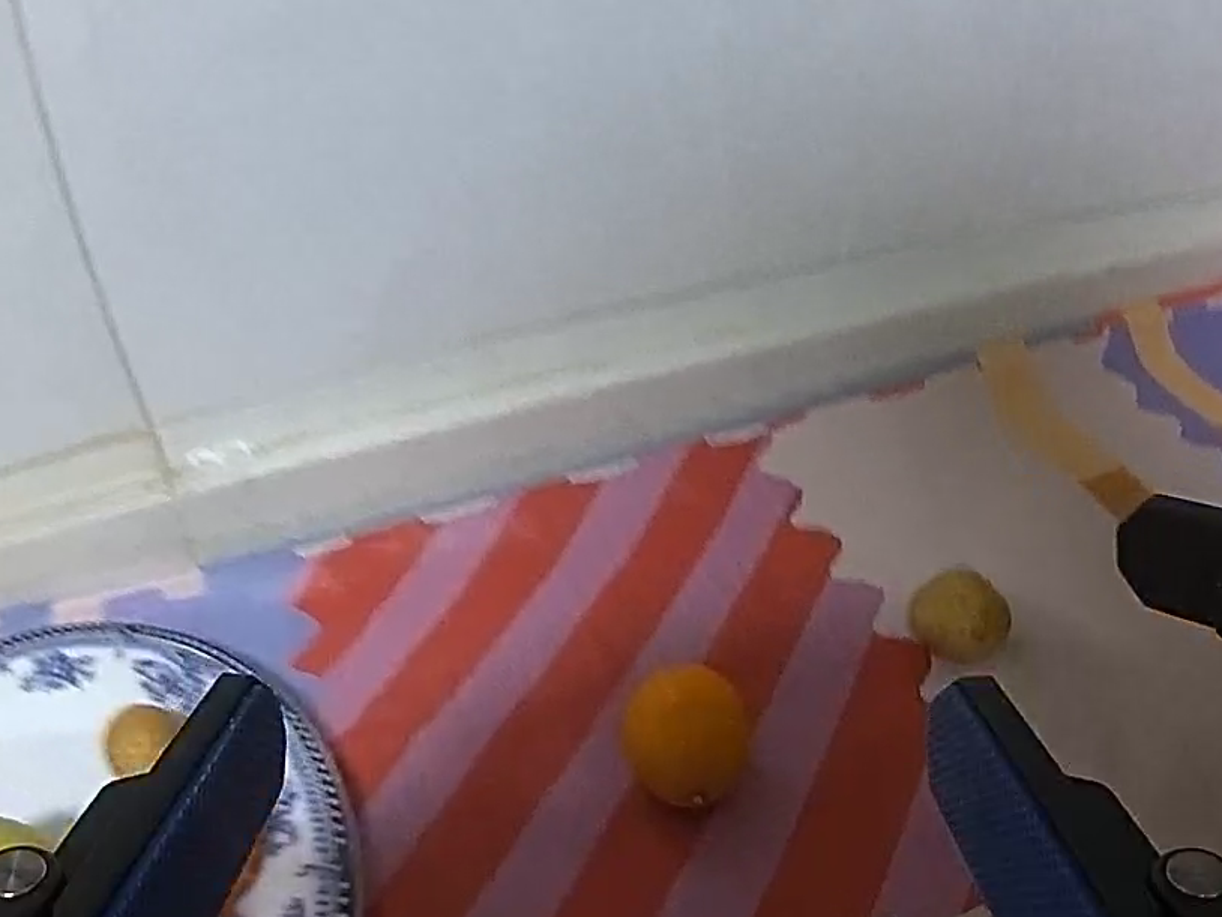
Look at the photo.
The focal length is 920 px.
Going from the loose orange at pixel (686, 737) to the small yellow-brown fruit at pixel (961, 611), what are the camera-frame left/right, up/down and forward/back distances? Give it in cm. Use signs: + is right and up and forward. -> (+8.2, +2.4, +2.9)
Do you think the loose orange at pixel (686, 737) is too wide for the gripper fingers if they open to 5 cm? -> no
